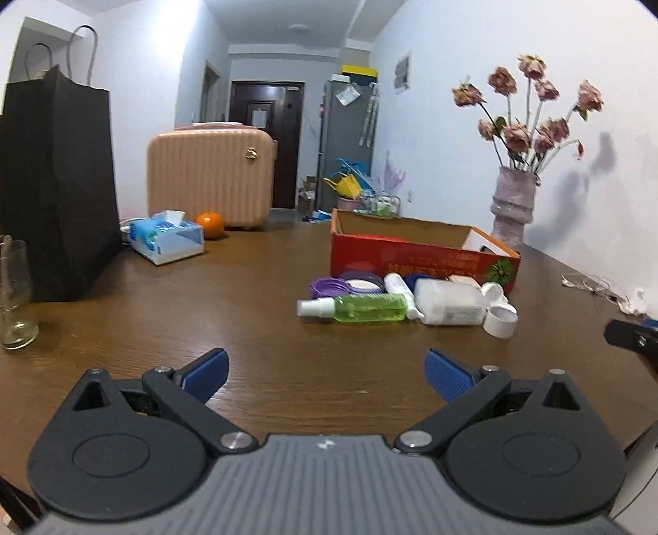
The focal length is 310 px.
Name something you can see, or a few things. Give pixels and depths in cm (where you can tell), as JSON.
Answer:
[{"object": "tissue pack", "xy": [166, 236], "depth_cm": 45.6}, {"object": "white plastic container", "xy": [448, 302], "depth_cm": 34.5}, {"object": "black paper bag", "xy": [53, 185]}, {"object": "brown table", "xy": [246, 329], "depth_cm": 32.1}, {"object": "pink suitcase", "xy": [209, 181], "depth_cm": 62.9}, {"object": "glass", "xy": [14, 292]}]

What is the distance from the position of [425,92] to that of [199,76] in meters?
2.488

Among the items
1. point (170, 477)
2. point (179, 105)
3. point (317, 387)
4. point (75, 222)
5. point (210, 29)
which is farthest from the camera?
point (210, 29)

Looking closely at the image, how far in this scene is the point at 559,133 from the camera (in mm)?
553

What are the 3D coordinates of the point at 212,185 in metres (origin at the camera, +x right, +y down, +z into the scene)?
(-0.257, -0.200, 0.634)

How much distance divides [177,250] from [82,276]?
17.9 centimetres

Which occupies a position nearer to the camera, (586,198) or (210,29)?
(586,198)

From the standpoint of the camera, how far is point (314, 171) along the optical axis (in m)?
4.710

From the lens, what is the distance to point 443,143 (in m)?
1.582

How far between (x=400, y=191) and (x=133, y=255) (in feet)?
6.882

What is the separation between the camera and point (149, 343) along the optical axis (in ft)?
0.886

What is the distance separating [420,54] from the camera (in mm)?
1756

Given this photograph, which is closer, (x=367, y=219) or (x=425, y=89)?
(x=367, y=219)

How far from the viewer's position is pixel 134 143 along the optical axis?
228.7 cm

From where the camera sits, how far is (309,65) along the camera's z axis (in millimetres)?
4027

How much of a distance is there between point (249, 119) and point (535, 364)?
4.976 meters

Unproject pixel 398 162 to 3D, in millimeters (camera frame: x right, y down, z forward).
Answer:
(573, -917, 2335)

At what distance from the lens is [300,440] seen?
2.32 inches
